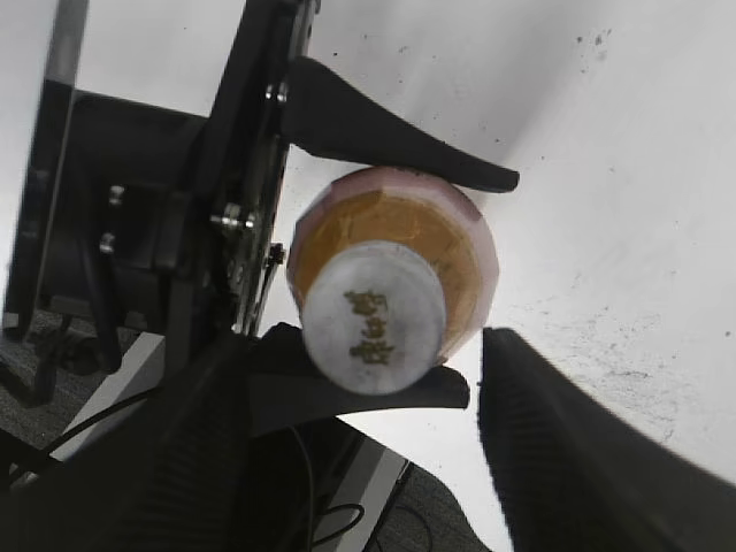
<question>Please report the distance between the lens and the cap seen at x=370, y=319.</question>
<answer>The camera is 11 cm from the cap seen at x=370, y=319.</answer>
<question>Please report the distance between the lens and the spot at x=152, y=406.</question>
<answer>The camera is 9 cm from the spot at x=152, y=406.</answer>
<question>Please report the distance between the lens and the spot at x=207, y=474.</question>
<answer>The camera is 9 cm from the spot at x=207, y=474.</answer>
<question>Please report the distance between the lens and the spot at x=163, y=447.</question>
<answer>The camera is 8 cm from the spot at x=163, y=447.</answer>
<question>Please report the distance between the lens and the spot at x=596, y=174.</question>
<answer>The camera is 30 cm from the spot at x=596, y=174.</answer>
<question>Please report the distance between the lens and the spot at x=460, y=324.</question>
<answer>The camera is 15 cm from the spot at x=460, y=324.</answer>
